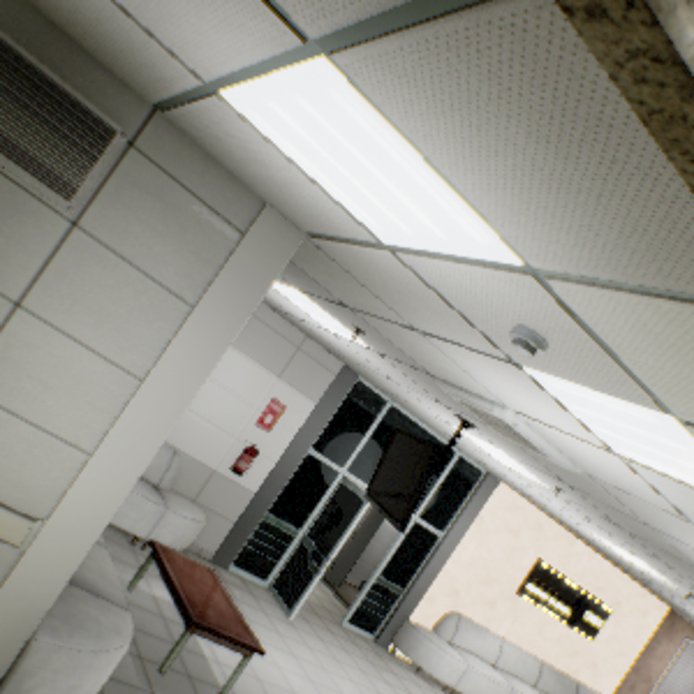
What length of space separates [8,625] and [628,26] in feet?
13.5

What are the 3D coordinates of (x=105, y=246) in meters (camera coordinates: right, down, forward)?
(-1.23, -0.49, 3.82)

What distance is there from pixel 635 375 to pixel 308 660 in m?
6.99

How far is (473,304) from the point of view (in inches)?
131

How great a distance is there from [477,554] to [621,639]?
14.9 feet

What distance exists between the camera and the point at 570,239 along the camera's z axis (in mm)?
2097

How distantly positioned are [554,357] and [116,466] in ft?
7.81

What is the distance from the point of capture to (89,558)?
5.41 meters

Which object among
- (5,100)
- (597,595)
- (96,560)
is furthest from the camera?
(597,595)

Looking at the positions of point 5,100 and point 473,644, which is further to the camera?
point 473,644

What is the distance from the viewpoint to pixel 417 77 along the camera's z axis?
6.00 feet

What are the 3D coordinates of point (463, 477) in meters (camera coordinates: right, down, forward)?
(1.87, 2.13, 11.71)

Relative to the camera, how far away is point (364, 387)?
10.6m

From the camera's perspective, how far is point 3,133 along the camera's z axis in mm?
3508

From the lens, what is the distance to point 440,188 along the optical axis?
7.75 ft

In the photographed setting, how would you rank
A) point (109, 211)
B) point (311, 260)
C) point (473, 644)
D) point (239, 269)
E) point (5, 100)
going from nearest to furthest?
point (5, 100), point (109, 211), point (239, 269), point (311, 260), point (473, 644)

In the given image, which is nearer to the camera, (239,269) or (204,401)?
(239,269)

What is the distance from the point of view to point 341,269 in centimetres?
448

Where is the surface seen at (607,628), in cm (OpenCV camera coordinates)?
(504, 549, 1394)

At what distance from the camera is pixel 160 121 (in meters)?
3.83

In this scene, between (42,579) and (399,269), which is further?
(42,579)

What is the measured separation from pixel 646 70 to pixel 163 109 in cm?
302

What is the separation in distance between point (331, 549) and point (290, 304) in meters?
3.81
